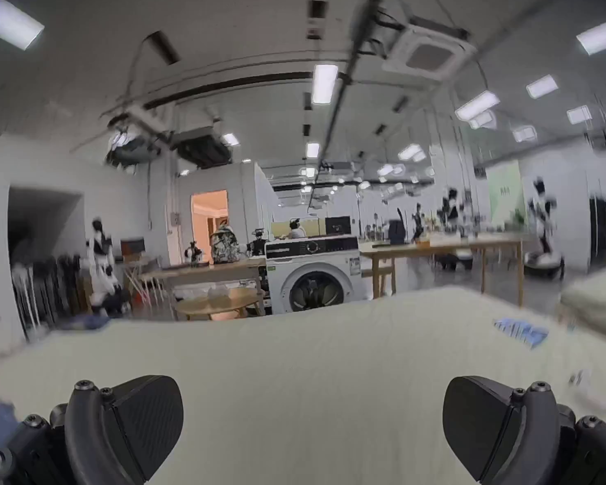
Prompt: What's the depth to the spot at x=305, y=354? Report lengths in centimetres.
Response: 57.1 cm or so.

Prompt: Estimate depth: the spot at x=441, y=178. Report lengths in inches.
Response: About 230.4 in from the camera.

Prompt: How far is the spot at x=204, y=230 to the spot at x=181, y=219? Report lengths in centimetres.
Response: My estimate is 85.5 cm.

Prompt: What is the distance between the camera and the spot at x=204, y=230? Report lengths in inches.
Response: Estimated at 271.2 in.

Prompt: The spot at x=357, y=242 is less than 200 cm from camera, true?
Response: yes

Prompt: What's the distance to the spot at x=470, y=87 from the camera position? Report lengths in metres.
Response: Roughly 4.775 m from the viewpoint.

